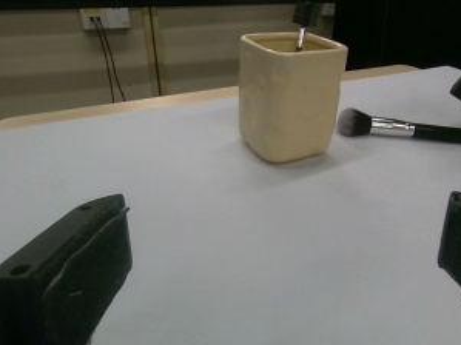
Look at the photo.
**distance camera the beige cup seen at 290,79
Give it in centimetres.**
28.1cm

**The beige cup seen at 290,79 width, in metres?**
0.095m

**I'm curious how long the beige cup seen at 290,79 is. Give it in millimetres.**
135mm

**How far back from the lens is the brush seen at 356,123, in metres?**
0.388m

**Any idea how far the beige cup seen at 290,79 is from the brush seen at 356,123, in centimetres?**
14.0cm

